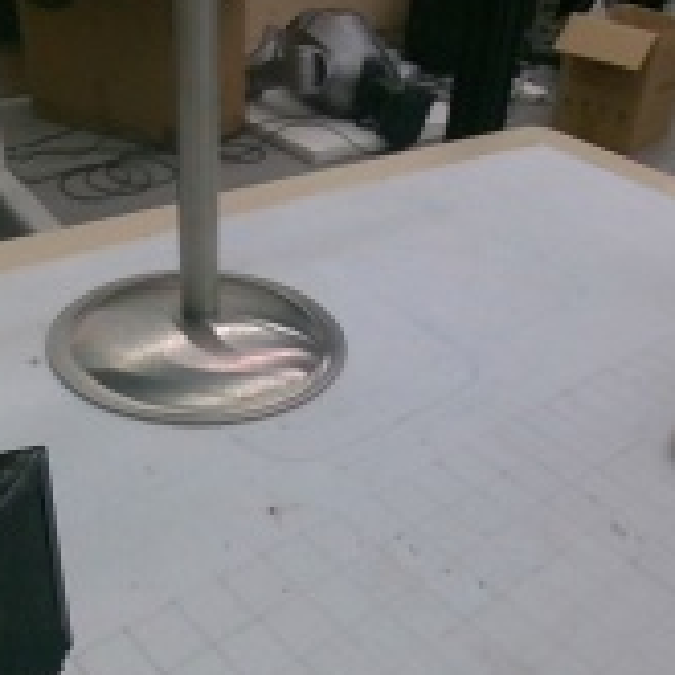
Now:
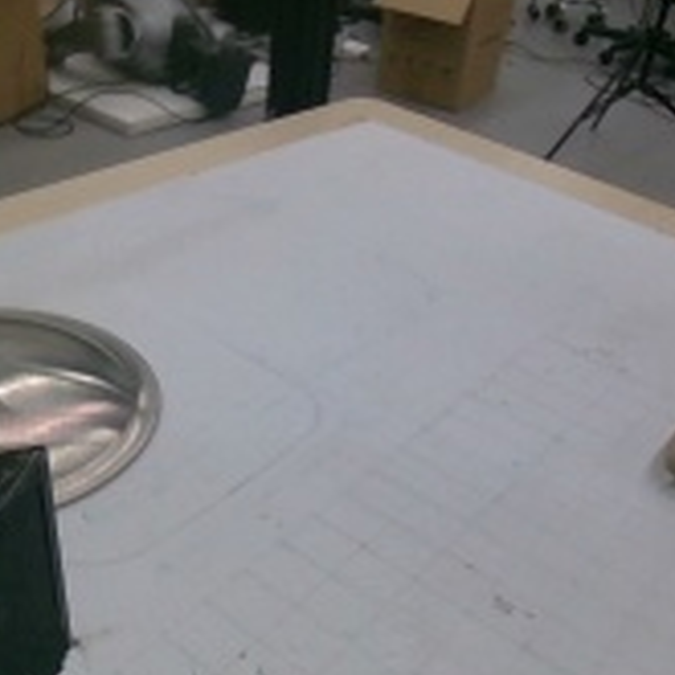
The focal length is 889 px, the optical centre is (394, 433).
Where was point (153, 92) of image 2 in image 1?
[339, 125]
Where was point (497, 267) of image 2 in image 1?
[645, 273]
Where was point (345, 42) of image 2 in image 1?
[523, 85]
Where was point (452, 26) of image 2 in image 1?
[629, 72]
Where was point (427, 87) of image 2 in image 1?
[601, 129]
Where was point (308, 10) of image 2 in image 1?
[491, 50]
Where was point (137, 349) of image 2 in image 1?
[328, 310]
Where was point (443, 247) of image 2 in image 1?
[597, 253]
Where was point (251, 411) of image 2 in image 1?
[418, 365]
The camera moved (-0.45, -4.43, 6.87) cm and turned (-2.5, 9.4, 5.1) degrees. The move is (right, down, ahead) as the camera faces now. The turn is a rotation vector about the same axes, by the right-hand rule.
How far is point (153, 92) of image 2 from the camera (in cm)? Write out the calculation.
Same point in image 1: (339, 125)
Lens distortion: small
Corrected for the turn = (339, 125) rotated by (2.5, -9.4, -5.1) degrees = (157, 85)
Shift in y = 85 - 92 = -7 px, too small to triangulate
Depth by eye ≈ 229.7 cm
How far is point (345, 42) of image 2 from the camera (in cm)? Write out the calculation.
Same point in image 1: (523, 85)
Lens distortion: small
Corrected for the turn = (523, 85) rotated by (2.5, -9.4, -5.1) degrees = (344, 38)
Shift in y = 38 - 42 = -4 px, too small to triangulate
Depth by eye ≈ 299.6 cm
